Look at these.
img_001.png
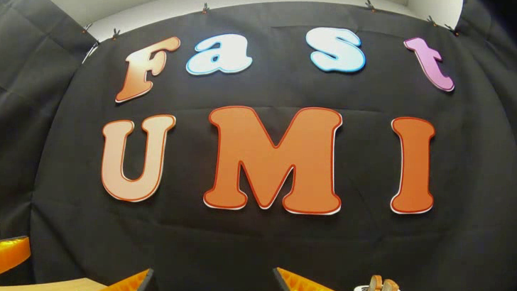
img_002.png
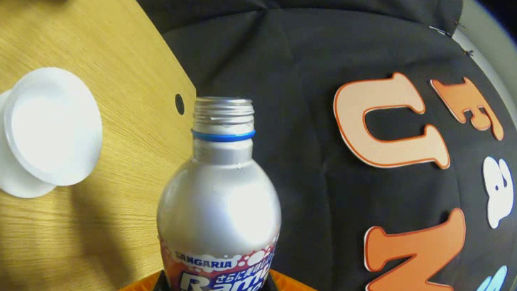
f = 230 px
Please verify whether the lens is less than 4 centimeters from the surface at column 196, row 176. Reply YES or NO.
NO
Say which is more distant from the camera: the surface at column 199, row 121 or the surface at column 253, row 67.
the surface at column 253, row 67
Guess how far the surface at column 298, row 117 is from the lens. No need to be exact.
55 centimeters
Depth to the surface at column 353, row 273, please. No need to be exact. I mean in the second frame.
45 centimeters
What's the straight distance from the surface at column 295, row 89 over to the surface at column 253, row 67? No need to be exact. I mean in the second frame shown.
12 centimeters
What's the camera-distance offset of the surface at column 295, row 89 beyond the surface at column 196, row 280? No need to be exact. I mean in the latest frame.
46 centimeters
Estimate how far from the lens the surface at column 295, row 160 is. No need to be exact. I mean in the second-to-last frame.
59 centimeters
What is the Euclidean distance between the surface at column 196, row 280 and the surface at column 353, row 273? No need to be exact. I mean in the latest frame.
52 centimeters
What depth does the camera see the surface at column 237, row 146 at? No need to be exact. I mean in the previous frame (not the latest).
61 centimeters
